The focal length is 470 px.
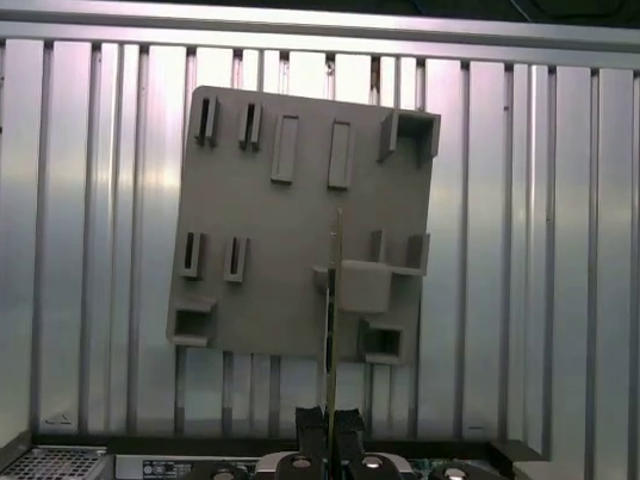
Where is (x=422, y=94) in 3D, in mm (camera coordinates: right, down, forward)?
(90, -128, 422)

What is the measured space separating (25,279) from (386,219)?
306mm

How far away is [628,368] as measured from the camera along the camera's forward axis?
16.65 inches

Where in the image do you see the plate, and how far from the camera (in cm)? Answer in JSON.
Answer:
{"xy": [275, 209], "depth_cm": 39.3}

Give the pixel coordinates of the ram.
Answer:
(331, 301)

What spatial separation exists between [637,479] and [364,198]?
13.55 inches

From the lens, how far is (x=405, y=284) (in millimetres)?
402

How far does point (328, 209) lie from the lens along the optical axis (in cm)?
39.7

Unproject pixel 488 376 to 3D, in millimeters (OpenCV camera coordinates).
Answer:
(145, 119, 411)

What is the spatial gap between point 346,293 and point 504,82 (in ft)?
0.94

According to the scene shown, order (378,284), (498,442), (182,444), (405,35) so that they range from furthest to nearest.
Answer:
(405,35)
(498,442)
(182,444)
(378,284)

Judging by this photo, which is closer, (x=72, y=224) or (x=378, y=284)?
(x=378, y=284)

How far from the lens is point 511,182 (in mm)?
421

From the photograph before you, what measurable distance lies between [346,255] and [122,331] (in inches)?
7.79

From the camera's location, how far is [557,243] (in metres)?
0.42

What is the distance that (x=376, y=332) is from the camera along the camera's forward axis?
1.236ft

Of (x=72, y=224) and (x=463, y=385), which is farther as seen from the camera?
(x=463, y=385)

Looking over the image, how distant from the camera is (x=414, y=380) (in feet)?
1.33

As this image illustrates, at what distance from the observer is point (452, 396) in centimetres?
40.7
